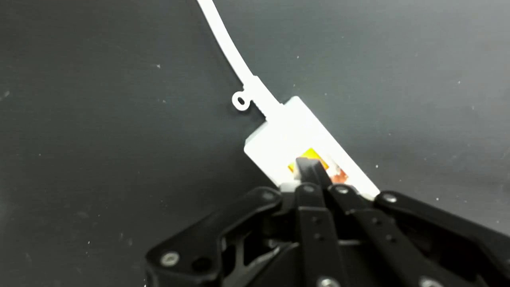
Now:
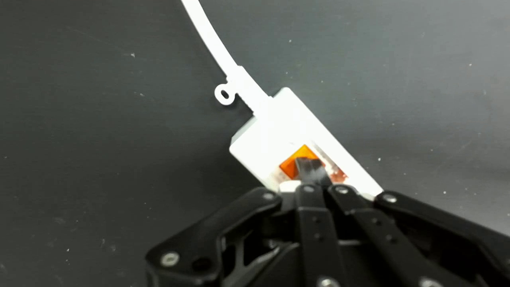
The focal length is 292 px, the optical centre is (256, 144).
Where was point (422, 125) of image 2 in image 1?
[416, 135]
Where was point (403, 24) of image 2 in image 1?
[399, 45]
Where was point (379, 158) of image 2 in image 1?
[377, 166]
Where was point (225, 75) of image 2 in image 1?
[242, 83]
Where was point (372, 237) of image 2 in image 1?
on the gripper
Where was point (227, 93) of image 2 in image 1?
[243, 100]
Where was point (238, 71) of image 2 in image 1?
[254, 81]
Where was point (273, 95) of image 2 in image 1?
[284, 103]
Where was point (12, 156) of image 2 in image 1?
[45, 153]
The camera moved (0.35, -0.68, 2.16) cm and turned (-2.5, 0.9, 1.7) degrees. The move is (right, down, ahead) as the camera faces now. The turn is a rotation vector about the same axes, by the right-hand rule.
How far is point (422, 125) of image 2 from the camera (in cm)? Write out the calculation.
In image 1: (416, 135)
Lens distortion: small
Without the rotation = (416, 135) rotated by (2.5, -0.9, -1.7) degrees = (410, 118)
Shift in x = 410 − 422 = -12 px
Pixels from centre = 410 − 256 = 154 px
Depth = (focal length × move right − pixels from centre × move ahead) / shift = (292 × 0.35 − 154 × 2.16) / (-12) = (102.2 − 332.64) / (-12) = -230.44 / (-12) = 19.2 cm
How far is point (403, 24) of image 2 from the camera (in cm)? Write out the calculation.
In image 1: (399, 45)
Lens distortion: small
Without the rotation = (399, 45) rotated by (2.5, -0.9, -1.7) degrees = (392, 27)
Shift in x = 392 − 403 = -11 px
Pixels from centre = 392 − 256 = 136 px
Depth = (focal length × move right − pixels from centre × move ahead) / shift = (292 × 0.35 − 136 × 2.16) / (-11) = (102.2 − 293.76) / (-11) = -191.56 / (-11) = 17.4 cm
